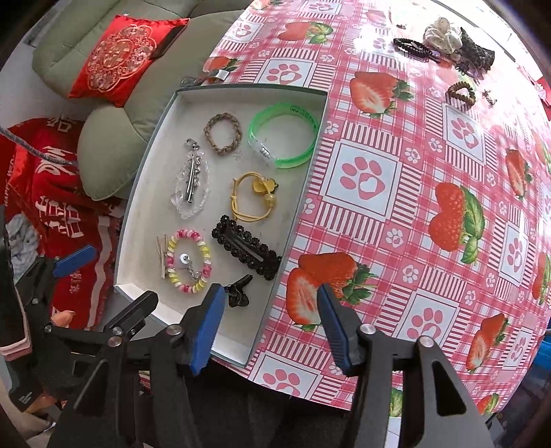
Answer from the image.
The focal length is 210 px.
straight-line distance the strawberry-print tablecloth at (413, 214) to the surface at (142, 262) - 33.9cm.
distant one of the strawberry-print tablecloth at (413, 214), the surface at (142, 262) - The surface at (142, 262).
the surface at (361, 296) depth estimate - 19.0cm.
